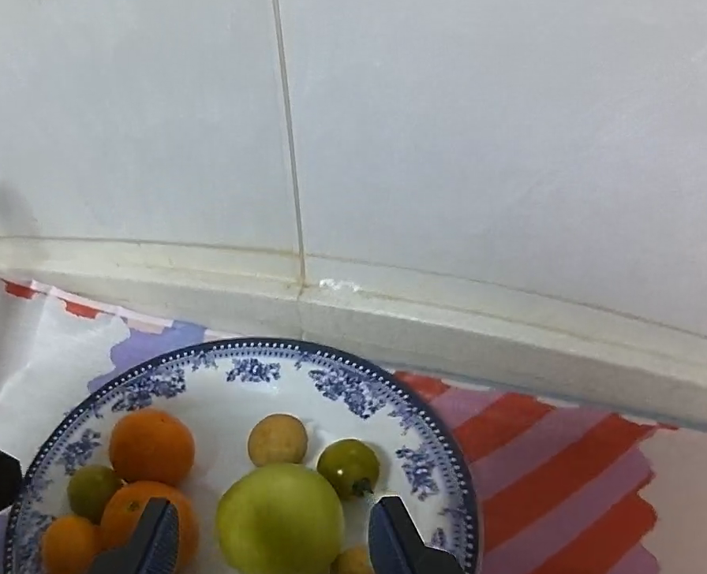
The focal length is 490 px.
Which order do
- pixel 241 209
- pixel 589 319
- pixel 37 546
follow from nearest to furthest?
1. pixel 37 546
2. pixel 589 319
3. pixel 241 209

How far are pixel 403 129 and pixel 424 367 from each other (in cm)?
12.5

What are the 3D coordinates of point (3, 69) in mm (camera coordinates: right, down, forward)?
(-203, -148, 222)

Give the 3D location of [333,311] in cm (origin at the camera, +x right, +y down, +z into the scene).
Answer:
(-1.1, 1.3, 25.7)

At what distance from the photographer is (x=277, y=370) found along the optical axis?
0.26 meters

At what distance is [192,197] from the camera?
0.837ft

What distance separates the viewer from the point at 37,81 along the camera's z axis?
0.23 metres

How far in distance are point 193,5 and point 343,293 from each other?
0.545ft

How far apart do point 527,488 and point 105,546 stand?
0.19m

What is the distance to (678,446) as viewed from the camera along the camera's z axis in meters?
0.22

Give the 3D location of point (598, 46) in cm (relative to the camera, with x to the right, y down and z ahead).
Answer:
(10.0, -10.0, 16.0)

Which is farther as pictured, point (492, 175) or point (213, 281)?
point (213, 281)

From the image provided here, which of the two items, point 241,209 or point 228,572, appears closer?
point 228,572

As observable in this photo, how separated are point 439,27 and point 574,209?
97 mm

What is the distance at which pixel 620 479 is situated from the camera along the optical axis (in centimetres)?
21.0

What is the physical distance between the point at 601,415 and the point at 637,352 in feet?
0.13

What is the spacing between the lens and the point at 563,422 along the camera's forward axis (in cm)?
23.4

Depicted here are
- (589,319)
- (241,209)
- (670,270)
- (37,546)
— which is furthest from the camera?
(241,209)

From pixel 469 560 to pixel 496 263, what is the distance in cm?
13.6

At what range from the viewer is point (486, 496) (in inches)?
8.13

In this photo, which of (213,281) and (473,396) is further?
(213,281)

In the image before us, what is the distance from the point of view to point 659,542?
18.0 cm

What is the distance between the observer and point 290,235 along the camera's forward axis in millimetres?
255
